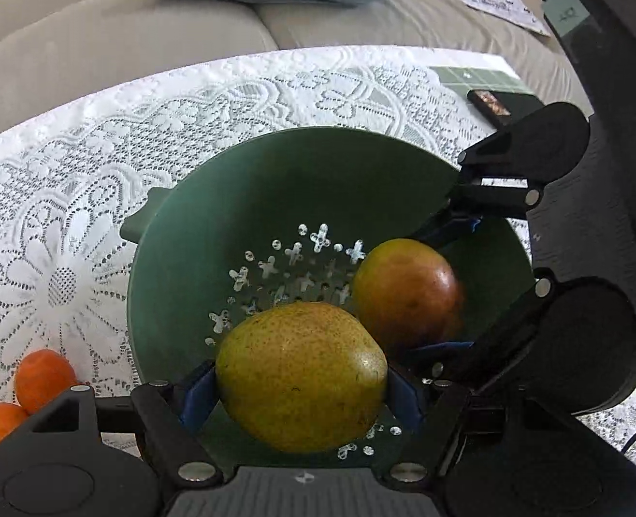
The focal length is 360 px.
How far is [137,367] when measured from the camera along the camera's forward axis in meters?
0.121

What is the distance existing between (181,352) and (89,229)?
0.534 feet

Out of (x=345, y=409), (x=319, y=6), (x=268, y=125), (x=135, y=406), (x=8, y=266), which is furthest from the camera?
(x=319, y=6)

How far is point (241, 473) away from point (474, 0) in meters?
1.049

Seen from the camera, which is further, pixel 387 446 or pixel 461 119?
pixel 461 119

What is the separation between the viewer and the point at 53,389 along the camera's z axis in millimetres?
157

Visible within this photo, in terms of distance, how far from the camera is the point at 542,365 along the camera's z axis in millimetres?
102

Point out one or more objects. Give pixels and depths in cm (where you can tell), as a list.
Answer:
- reddish pear [406, 289]: 17.2 cm
- yellow-green pear [302, 376]: 11.0 cm
- green colander [214, 210]: 19.0 cm
- lace tablecloth [60, 176]

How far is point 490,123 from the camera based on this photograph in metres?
0.380

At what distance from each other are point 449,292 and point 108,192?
276mm

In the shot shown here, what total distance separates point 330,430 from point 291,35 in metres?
0.567

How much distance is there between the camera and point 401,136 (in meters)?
0.339

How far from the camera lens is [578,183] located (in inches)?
4.26

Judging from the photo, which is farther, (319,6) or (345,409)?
(319,6)

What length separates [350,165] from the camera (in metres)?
0.215

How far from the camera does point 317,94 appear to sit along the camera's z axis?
36.6cm

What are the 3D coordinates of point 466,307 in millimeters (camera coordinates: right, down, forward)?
(89, 28, 201)

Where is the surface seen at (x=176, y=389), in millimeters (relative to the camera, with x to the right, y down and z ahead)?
(-44, 41, 101)
